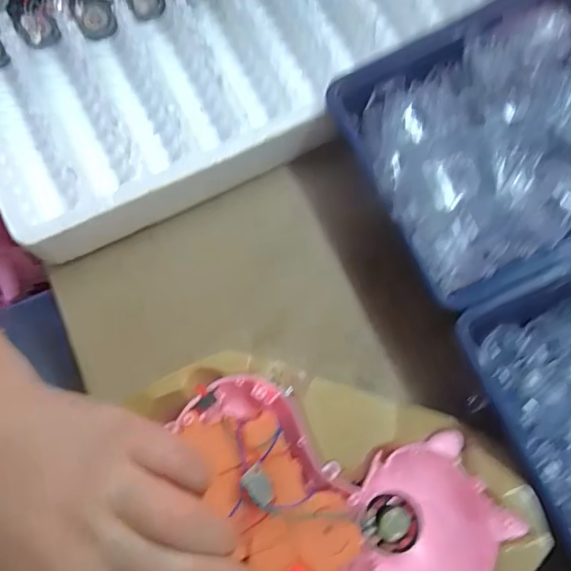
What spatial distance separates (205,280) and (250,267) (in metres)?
0.029

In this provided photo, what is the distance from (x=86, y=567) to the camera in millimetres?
176

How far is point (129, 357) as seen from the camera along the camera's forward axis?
30.9cm

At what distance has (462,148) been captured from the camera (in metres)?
0.283

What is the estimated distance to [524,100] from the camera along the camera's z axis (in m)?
0.282

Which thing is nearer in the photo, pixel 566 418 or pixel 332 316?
pixel 566 418

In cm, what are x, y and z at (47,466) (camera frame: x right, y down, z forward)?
(-8.8, 6.8, 19.4)

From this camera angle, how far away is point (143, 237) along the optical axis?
12.87 inches

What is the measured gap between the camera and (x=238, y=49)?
345 mm

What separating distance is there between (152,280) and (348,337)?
0.126 m

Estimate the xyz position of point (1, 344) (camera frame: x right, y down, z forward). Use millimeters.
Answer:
(-117, 25, 221)

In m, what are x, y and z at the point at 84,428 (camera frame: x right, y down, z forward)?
(-0.078, 0.057, 0.203)

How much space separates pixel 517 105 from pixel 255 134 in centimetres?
14.7

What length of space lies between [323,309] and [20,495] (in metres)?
0.187

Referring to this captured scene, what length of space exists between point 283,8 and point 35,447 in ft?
0.975

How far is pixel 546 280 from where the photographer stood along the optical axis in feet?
0.803

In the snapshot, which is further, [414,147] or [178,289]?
[178,289]

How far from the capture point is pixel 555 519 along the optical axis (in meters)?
0.223

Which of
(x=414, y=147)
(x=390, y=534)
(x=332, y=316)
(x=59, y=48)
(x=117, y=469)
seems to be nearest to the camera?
(x=117, y=469)

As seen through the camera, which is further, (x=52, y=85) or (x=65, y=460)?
(x=52, y=85)

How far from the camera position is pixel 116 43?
13.89 inches

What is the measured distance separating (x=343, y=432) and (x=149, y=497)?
3.89 inches

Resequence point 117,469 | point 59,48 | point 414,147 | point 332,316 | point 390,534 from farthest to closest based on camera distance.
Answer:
1. point 59,48
2. point 332,316
3. point 414,147
4. point 390,534
5. point 117,469
